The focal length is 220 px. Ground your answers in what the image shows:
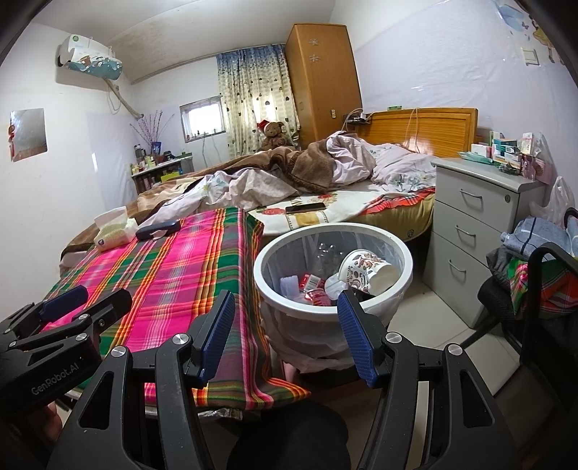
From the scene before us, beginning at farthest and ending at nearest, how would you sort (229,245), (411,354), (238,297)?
(229,245)
(238,297)
(411,354)

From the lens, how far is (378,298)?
0.227m

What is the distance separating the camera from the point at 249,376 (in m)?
0.191

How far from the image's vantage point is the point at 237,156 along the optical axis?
2.583 m

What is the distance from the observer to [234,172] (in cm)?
100.5

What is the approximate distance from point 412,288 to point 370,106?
5.519 feet

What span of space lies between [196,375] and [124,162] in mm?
2788

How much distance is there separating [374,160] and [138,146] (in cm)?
269.1

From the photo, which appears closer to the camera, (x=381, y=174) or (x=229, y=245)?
(x=229, y=245)

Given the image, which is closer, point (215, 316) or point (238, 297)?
point (215, 316)

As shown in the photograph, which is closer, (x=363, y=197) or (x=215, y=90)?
(x=363, y=197)

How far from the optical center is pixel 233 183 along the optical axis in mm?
928

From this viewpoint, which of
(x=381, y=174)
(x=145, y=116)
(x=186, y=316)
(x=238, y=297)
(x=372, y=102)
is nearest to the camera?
(x=186, y=316)

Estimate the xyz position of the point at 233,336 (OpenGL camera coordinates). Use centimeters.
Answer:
(-5.4, -10.5, -22.4)

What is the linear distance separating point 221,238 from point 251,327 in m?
0.240

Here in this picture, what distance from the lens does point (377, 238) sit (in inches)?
14.60

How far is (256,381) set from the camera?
8.34 inches

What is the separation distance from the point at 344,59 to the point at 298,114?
0.930 metres

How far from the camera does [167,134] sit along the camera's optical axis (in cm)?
237.8

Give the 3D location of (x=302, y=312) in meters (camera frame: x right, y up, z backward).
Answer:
(0.021, -0.078, -0.233)

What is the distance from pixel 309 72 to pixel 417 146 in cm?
128.7

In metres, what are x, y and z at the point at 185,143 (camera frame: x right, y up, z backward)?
(-1.261, 1.254, -2.486)

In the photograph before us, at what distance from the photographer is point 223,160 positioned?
2.656m
